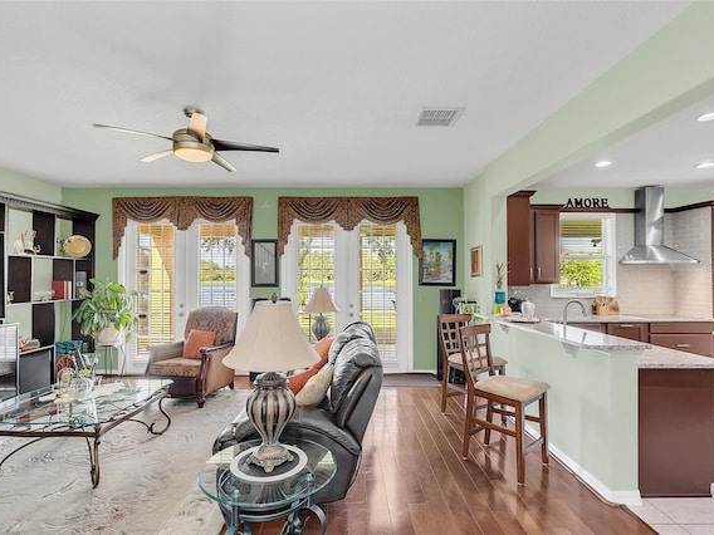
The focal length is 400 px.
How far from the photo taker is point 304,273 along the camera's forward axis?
576cm

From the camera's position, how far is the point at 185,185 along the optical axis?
5.53 m

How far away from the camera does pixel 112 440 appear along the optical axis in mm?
3414

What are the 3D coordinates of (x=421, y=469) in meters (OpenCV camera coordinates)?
(0.47, 1.48, 2.99)

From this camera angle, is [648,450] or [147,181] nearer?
[648,450]

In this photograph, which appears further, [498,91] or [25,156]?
[25,156]

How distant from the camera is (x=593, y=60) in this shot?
7.85ft

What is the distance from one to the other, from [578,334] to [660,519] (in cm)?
122

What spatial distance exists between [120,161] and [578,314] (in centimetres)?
594

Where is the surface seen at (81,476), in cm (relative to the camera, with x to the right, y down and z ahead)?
(-194, 147, 279)

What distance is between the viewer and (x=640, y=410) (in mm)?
2657

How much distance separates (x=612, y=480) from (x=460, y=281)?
11.1 ft

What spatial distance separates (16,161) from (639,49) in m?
5.63

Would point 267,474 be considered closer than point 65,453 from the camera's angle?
Yes

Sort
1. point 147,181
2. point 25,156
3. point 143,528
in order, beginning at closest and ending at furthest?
1. point 143,528
2. point 25,156
3. point 147,181

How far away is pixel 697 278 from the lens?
534 cm

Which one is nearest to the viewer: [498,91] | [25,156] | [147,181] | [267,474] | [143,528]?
[267,474]

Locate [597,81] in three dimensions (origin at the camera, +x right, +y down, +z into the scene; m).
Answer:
(1.53, -1.19, 2.62)

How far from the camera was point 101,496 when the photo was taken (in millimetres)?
2557

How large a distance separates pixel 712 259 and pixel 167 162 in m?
6.67

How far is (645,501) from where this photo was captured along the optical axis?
8.51ft

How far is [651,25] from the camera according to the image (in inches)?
81.8

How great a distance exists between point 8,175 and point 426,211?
524 centimetres
